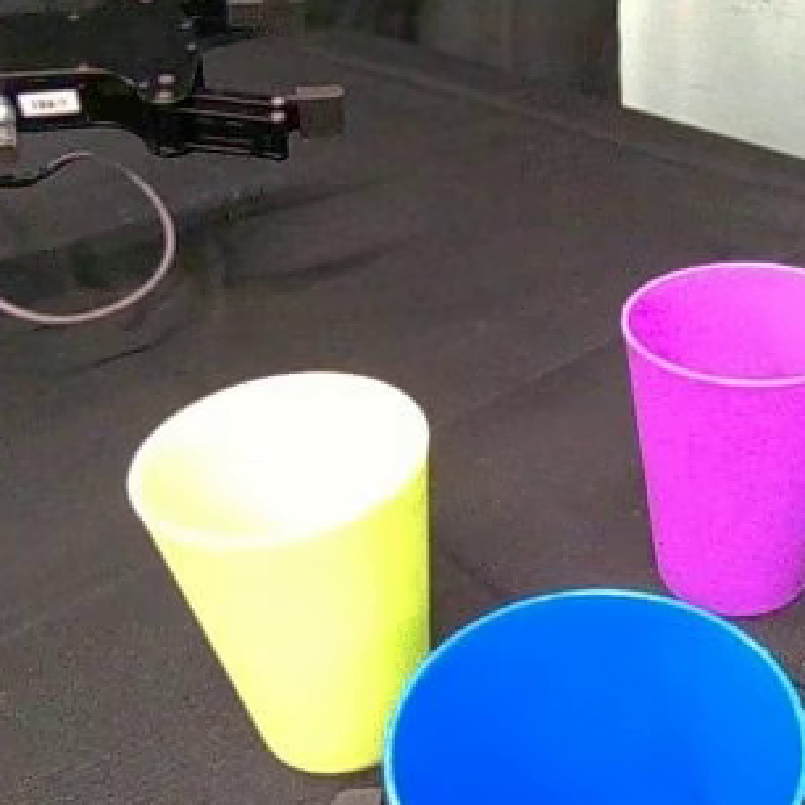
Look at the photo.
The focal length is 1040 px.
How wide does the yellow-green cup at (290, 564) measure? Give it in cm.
Something like 5.4 centimetres.

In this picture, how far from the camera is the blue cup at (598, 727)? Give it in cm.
About 18.6 centimetres from the camera.

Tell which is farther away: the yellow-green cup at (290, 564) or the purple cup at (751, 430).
The purple cup, I'd say.

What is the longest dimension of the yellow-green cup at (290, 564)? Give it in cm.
Roughly 9.3 centimetres.

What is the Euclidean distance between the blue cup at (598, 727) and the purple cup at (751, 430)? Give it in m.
Around 0.087 metres, point to point.

